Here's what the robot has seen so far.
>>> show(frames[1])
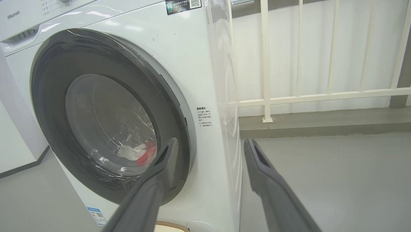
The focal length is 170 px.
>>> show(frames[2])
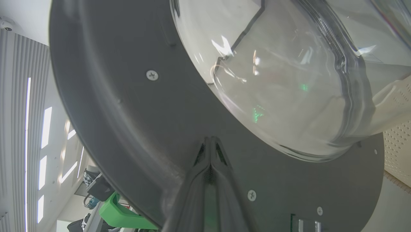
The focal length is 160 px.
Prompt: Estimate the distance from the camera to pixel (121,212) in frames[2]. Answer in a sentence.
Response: The camera is 20.3 cm from pixel (121,212) in frames[2].

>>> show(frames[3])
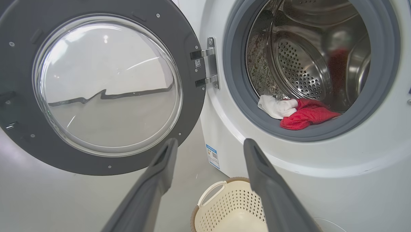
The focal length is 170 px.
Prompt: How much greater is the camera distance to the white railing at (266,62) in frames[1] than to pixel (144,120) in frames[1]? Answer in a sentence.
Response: The white railing at (266,62) in frames[1] is 67.8 cm farther back.

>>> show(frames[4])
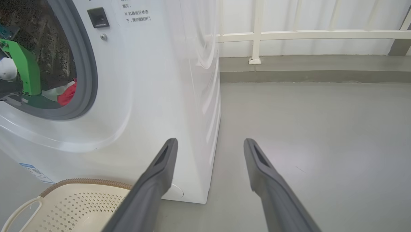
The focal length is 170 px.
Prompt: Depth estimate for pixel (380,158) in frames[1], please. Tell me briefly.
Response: 80.9 cm, roughly.

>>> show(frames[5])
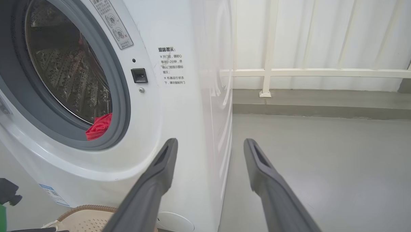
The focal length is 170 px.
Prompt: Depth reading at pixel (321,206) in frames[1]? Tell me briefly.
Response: About 61.9 cm from the camera.

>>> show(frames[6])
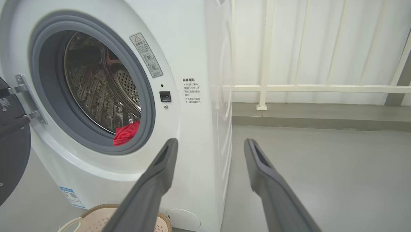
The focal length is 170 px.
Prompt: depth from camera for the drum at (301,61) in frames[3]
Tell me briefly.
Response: Roughly 65.9 cm from the viewpoint.

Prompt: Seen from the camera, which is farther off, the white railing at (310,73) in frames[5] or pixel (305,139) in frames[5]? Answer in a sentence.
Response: That's the white railing at (310,73) in frames[5].

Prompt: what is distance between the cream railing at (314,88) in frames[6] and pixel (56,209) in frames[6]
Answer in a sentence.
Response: I get 156.9 cm.

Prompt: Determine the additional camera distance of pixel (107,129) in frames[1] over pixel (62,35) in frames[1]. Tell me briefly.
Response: 23.1 cm behind.

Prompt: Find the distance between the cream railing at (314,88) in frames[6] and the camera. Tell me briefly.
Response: About 114.1 cm from the camera.

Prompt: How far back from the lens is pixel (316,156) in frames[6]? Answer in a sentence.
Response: The depth is 83.5 cm.

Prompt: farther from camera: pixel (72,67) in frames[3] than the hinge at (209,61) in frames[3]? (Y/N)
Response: N.

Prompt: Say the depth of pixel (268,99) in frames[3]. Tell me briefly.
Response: Roughly 49.5 cm.

